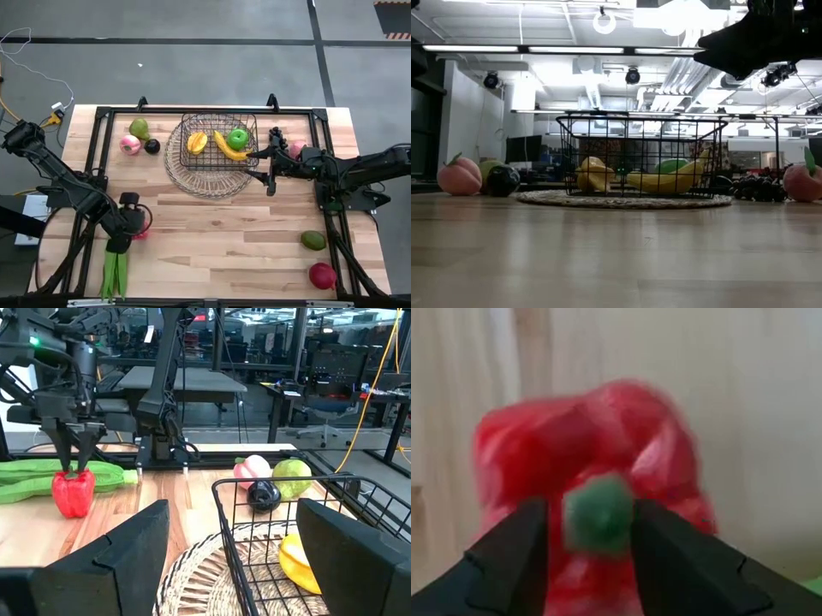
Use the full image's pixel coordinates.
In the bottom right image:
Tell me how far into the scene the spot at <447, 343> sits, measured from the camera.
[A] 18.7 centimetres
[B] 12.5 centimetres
A
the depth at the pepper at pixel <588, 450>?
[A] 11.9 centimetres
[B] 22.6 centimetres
A
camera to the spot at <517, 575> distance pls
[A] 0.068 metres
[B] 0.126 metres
A
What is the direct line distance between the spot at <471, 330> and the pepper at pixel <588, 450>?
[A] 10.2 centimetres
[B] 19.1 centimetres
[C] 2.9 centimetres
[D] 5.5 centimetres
A
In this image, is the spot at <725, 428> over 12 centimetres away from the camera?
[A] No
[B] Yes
B
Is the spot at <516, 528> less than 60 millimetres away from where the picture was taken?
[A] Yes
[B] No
B
